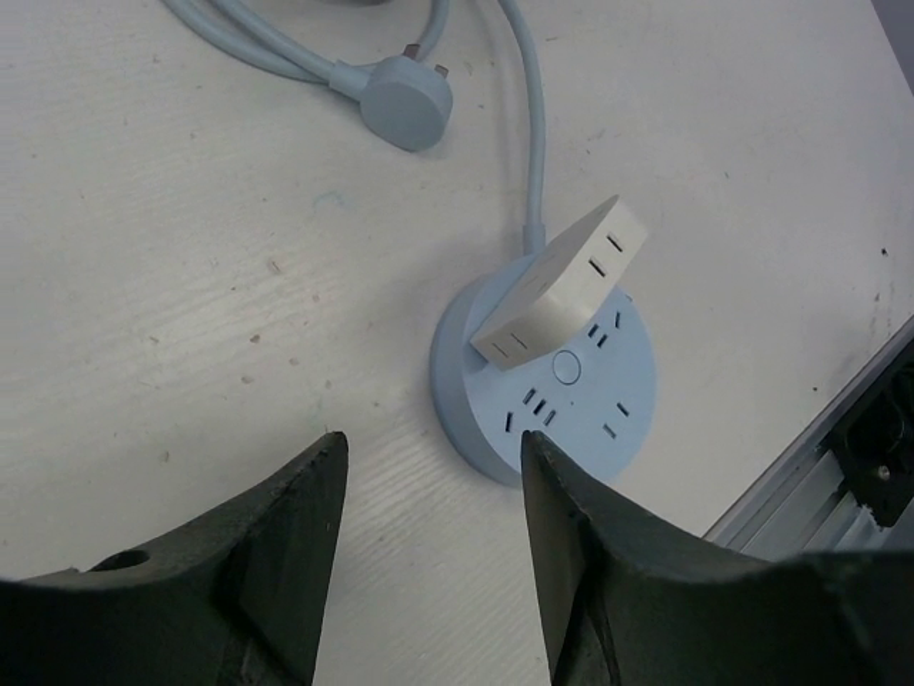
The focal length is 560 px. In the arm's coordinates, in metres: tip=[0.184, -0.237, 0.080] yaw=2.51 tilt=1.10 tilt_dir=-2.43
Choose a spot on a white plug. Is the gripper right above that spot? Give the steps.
White plug: at (560, 286)
Spot straight below the gripper: (360, 447)
Offset right in the image ≈ 0.036 m
Offset up in the image ≈ 0.046 m
Image right, in the arm's axes = (cos(yaw), sin(yaw)) = (cos(2.51), sin(2.51)) = (-0.807, 0.590)
Image up, in the arm's axes = (-sin(yaw), cos(yaw)) = (-0.590, -0.807)
Move = offset right * image right + offset up * image up = 0.036 * (-0.807, 0.590) + 0.046 * (-0.590, -0.807) = (-0.056, -0.016) m
Target = tip + move = (0.184, -0.237) + (-0.056, -0.016) = (0.128, -0.253) m
Length of the move = sqrt((-0.056)^2 + (-0.016)^2) = 0.058 m
Lined up (within 0.02 m)? 0.058 >= 0.02, so no
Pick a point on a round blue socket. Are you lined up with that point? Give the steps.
Round blue socket: at (571, 415)
Spot straight below the gripper: (360, 447)
Offset right in the image ≈ 0.081 m
Offset up in the image ≈ 0.015 m
Image right, in the arm's axes = (cos(yaw), sin(yaw)) = (cos(2.51), sin(2.51)) = (-0.807, 0.590)
Image up, in the arm's axes = (-sin(yaw), cos(yaw)) = (-0.590, -0.807)
Move = offset right * image right + offset up * image up = 0.081 * (-0.807, 0.590) + 0.015 * (-0.590, -0.807) = (-0.074, 0.036) m
Target = tip + move = (0.184, -0.237) + (-0.074, 0.036) = (0.110, -0.201) m
Length of the move = sqrt((-0.074)^2 + 0.036^2) = 0.082 m
Lined up (within 0.02 m)? 0.082 >= 0.02, so no
